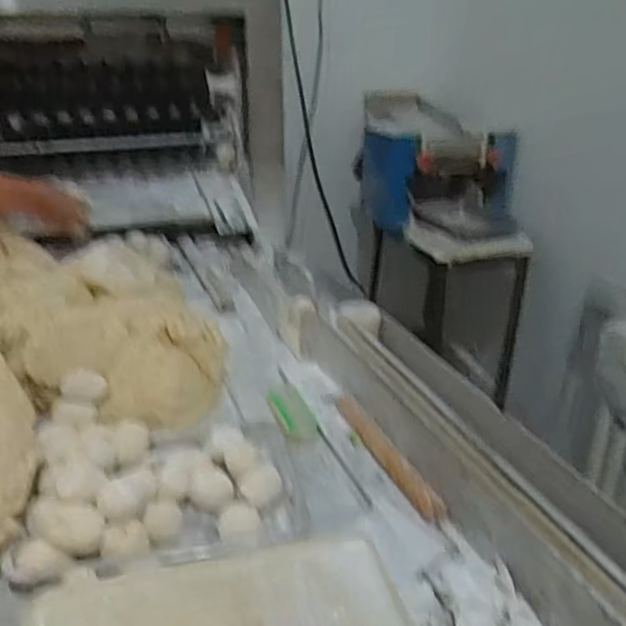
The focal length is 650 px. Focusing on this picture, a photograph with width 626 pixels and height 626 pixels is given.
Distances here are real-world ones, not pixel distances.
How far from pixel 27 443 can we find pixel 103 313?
343 mm

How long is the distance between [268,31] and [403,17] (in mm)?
590

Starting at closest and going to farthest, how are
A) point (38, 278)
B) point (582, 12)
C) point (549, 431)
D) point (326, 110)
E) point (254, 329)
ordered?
point (38, 278), point (254, 329), point (582, 12), point (549, 431), point (326, 110)

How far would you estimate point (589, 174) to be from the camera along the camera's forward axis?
1.750 meters

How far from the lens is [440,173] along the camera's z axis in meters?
2.153

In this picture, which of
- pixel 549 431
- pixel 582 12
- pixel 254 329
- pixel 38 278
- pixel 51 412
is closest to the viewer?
pixel 51 412

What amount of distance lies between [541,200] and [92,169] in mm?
1294

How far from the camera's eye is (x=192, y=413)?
1.036 m

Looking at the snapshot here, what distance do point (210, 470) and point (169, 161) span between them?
124.5 centimetres

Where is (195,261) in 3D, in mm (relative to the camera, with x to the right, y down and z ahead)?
(-316, -138, 1749)

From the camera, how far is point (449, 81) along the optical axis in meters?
2.048

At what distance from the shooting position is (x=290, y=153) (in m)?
2.298

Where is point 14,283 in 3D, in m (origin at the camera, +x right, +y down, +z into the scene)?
(-0.534, -0.053, 1.163)

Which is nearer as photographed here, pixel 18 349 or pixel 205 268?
pixel 18 349

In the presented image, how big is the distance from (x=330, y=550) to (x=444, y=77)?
1.746m

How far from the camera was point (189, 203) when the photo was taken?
185.2 cm

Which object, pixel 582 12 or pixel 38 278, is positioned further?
pixel 582 12

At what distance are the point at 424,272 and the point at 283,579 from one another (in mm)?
1426

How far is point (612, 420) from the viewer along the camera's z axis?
1640mm

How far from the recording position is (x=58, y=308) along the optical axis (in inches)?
44.07

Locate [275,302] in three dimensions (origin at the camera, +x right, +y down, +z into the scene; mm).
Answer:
(-80, -22, 1383)

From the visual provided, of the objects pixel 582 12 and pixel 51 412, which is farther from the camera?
pixel 582 12

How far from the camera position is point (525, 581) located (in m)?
0.721
